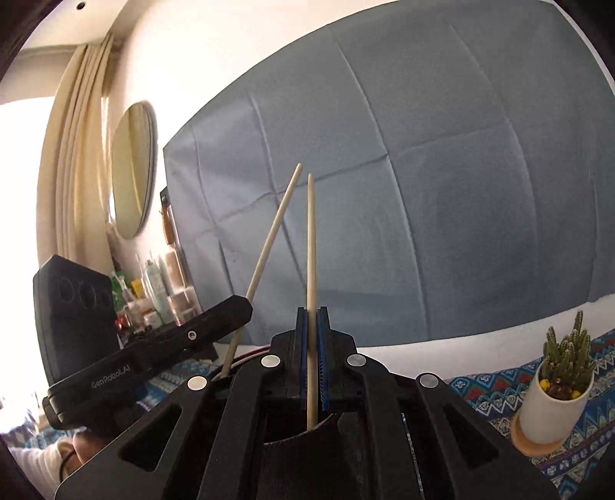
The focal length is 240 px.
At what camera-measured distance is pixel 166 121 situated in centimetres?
55.8

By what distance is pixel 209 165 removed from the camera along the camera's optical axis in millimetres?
493

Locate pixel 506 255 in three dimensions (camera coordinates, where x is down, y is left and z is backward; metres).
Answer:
(0.000, -0.292, -0.256)

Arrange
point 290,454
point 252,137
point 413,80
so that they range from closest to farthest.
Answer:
point 290,454 → point 413,80 → point 252,137

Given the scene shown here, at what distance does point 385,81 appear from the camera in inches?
11.13

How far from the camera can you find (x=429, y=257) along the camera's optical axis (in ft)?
1.043

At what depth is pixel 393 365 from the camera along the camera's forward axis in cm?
37.9

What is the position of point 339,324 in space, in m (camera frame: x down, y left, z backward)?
(0.126, -0.061, -0.420)

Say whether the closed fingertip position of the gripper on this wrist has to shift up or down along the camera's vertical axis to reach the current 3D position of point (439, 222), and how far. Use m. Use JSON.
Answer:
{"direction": "up", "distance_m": 0.084}

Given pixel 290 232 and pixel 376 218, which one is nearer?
pixel 376 218

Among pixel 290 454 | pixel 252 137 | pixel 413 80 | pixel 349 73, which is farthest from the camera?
pixel 252 137

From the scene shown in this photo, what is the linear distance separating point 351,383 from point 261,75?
52.9 centimetres

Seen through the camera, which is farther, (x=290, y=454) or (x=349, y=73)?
(x=349, y=73)

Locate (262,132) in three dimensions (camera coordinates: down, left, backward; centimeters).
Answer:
(-23.8, 8.6, -40.9)

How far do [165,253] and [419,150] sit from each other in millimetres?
726

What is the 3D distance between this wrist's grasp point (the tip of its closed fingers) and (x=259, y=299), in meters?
0.392

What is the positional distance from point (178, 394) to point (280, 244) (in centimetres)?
38.4

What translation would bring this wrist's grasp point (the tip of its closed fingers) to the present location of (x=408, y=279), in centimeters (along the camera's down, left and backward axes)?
(-0.1, -15.5, -21.1)

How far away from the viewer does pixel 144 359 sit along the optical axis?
0.094 m

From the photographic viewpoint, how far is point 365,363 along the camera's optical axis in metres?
0.079

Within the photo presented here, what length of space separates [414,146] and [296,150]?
0.197 metres

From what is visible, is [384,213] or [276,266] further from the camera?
[276,266]

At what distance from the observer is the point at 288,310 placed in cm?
47.0

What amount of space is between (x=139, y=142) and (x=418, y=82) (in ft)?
2.947

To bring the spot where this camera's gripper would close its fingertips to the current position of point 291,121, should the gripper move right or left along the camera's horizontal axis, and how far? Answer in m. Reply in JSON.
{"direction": "left", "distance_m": 0.030}

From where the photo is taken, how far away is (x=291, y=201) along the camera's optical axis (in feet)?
1.334

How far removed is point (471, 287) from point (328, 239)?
0.809 feet
